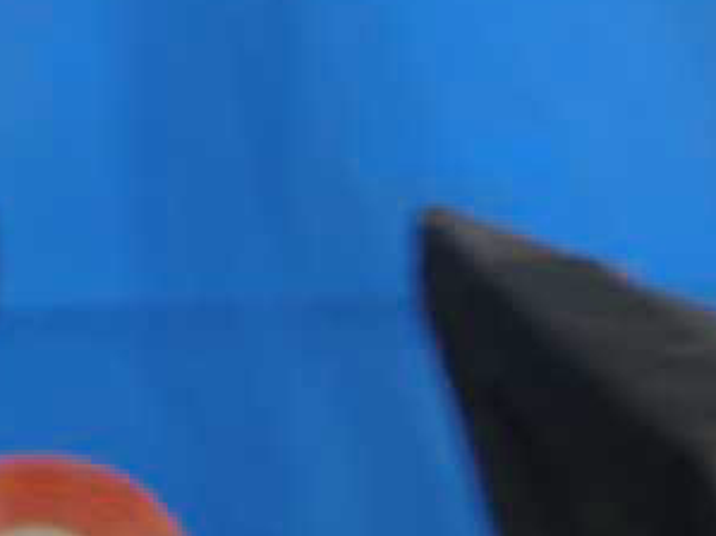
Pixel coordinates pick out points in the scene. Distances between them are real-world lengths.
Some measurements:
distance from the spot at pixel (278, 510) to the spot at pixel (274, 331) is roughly 5.4 centimetres
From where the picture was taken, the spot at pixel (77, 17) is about 47.6 centimetres away.
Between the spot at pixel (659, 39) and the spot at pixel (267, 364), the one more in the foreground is the spot at pixel (267, 364).
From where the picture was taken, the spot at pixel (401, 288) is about 43.6 centimetres away.
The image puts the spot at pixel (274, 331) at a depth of 42.0 centimetres.
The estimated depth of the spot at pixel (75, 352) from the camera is 40.4 centimetres.
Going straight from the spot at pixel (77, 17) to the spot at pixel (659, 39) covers 19.3 centimetres.
